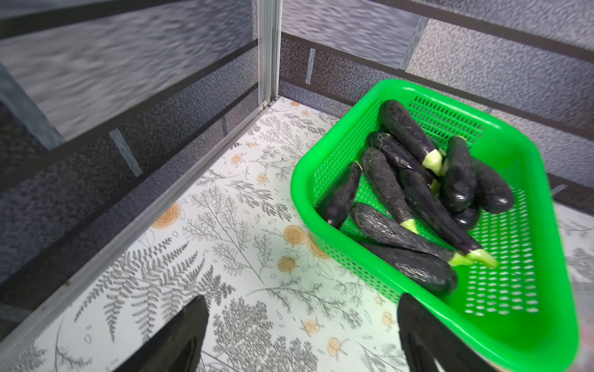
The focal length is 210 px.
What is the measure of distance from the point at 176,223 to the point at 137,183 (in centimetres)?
8.5

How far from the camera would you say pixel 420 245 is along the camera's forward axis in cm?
26.1

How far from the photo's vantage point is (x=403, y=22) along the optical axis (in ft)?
1.14

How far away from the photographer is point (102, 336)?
7.61 inches

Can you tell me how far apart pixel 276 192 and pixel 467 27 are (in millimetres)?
380

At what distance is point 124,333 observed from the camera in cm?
19.7

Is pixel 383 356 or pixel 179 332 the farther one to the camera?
pixel 383 356

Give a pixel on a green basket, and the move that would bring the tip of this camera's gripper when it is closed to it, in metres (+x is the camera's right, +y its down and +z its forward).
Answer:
(299,179), offset (-0.001, -0.055, 0.118)

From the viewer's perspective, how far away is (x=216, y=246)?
257mm

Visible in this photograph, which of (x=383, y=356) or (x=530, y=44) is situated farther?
(x=530, y=44)

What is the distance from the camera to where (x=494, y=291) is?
22.3 cm

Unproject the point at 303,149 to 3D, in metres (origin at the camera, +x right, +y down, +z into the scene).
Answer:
(0.007, -0.061, 0.388)

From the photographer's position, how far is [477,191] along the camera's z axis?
11.55 inches

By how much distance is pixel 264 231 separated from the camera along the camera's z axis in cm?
27.7

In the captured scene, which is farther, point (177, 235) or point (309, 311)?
point (177, 235)

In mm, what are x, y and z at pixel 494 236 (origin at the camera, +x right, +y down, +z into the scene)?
(251, 62, 269)

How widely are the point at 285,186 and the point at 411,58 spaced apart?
31.4cm

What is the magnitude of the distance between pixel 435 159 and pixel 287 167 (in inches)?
9.41
